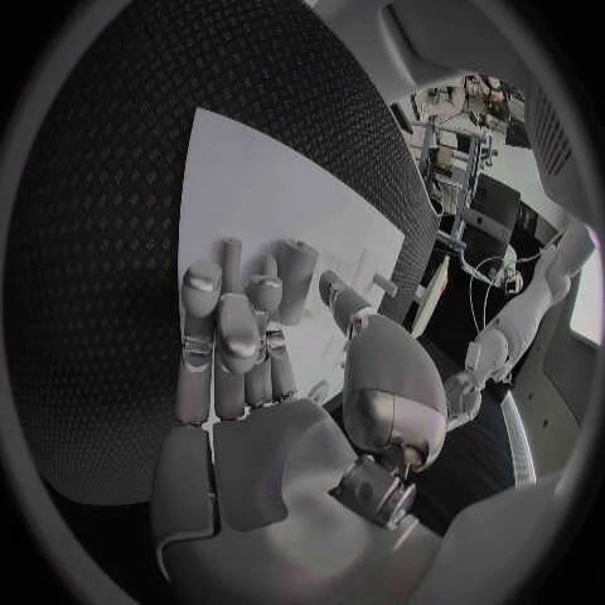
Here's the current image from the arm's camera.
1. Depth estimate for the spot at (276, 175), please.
122 mm.
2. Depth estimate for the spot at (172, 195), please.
87 mm.
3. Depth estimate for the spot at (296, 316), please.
151 mm.
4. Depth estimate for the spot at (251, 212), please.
123 mm.
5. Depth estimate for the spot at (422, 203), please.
329 mm.
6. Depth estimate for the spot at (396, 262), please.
344 mm.
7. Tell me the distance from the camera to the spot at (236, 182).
106 mm.
